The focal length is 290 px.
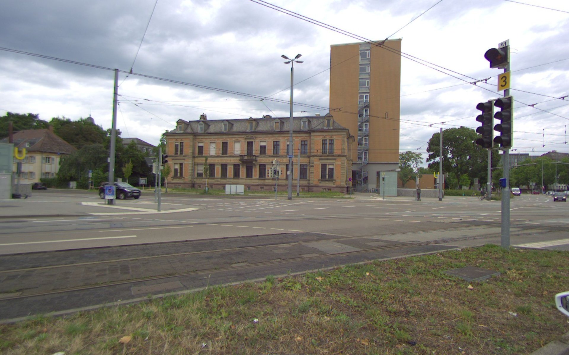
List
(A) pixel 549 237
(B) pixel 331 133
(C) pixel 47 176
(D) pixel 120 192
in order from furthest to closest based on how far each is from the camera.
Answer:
(C) pixel 47 176 > (B) pixel 331 133 > (D) pixel 120 192 > (A) pixel 549 237

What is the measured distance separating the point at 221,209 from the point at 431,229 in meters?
11.3

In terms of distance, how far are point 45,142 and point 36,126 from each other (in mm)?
20598

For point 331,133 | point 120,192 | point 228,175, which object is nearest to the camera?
point 120,192

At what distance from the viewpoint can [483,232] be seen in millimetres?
10084

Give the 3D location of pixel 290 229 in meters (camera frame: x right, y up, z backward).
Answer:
(0.13, -1.55, -9.46)

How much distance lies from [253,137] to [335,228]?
4657 cm

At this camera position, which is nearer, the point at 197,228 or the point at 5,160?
the point at 197,228

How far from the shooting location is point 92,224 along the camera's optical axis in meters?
9.80

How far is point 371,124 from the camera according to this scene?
75712 millimetres

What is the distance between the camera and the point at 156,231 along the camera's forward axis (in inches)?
347

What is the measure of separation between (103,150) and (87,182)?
738cm

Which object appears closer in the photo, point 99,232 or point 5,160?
point 99,232

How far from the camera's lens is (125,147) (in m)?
59.6

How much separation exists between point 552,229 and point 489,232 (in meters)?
3.28

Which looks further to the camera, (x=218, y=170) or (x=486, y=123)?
(x=218, y=170)

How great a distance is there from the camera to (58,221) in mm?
10469

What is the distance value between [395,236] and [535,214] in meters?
15.3

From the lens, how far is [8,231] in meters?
8.45

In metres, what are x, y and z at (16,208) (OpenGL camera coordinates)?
(-12.96, -1.32, -13.98)

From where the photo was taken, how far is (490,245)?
23.2 feet

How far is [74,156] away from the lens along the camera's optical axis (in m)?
58.3

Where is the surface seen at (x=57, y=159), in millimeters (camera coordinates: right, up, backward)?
(-50287, 4341, -63952)
